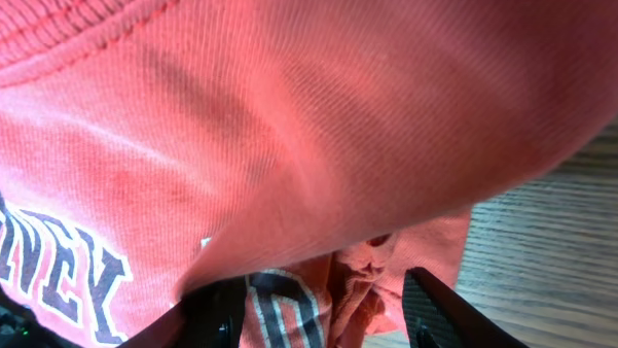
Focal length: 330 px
How far forward of the tool tip is the red cloth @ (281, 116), along the tool axis (centimetres)? Round it. Just the number. 1
how far left right up down to get on the red cloth
I need it in centimetres. Round it. left 1 / up 5
